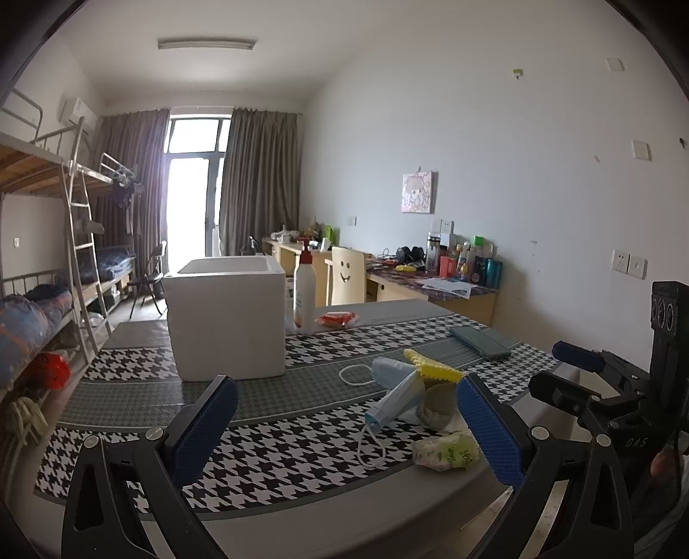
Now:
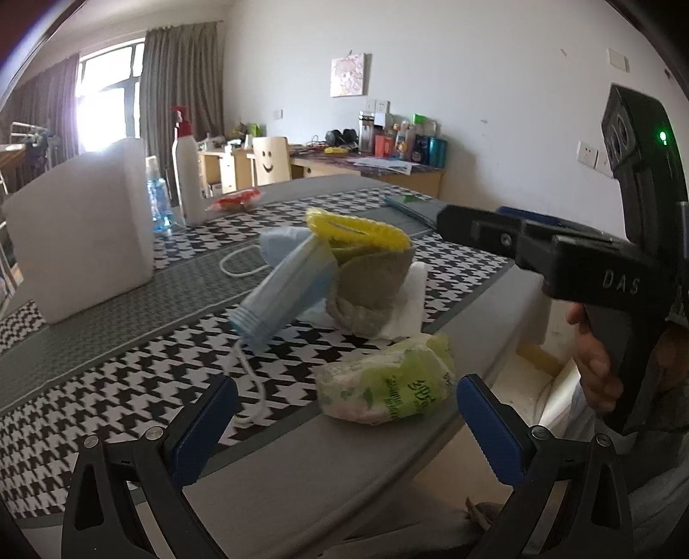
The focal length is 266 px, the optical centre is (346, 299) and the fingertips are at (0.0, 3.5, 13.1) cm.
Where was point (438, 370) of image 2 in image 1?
[476, 444]
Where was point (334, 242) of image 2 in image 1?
[425, 376]
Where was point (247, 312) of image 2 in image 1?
[379, 411]
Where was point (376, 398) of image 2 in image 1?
[443, 457]
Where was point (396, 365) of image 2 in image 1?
[454, 442]
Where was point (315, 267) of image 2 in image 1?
[414, 390]
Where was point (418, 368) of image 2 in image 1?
[465, 444]
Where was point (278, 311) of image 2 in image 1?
[393, 412]
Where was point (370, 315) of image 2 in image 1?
[441, 418]
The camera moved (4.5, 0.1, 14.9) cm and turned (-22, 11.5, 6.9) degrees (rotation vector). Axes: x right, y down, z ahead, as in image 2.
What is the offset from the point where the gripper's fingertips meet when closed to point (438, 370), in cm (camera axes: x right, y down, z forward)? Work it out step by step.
In image 1: (476, 444)
Lens distortion: too large to triangulate
Depth ≈ 13.7 cm
Right of the camera ≈ 5.1 cm
Down from the camera ≈ 3.9 cm
From the fingertips = (right, down, depth) − fingertips = (5.1, 3.9, 13.7) − (0.0, 3.5, 13.1) = (5.1, 0.4, 0.6) cm
Between the fingers? no
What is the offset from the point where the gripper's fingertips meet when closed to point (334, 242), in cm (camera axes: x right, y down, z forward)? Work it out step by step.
In image 1: (425, 376)
Lens distortion: too large to triangulate
Depth ≈ 18.0 cm
Right of the camera = (x − centre x) × depth ÷ focal length = (334 − 346) × 18.0 ÷ 266 = -0.8 cm
Down from the camera = (y − centre y) × depth ÷ focal length = (242 − 299) × 18.0 ÷ 266 = -3.9 cm
From the fingertips = (right, down, depth) − fingertips = (-0.8, -3.9, 18.0) − (0.0, 3.5, 13.1) = (-0.8, -7.4, 4.9) cm
Between the fingers? no
